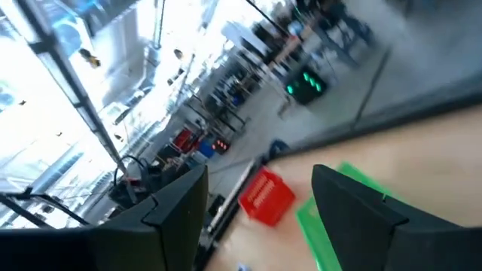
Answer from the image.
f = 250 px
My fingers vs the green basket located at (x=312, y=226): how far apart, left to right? I'd say 9.2 cm to the right.
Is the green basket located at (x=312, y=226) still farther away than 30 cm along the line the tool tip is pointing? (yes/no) No.
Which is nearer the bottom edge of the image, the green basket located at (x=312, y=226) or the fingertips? The green basket located at (x=312, y=226) is nearer the bottom of the image than the fingertips.
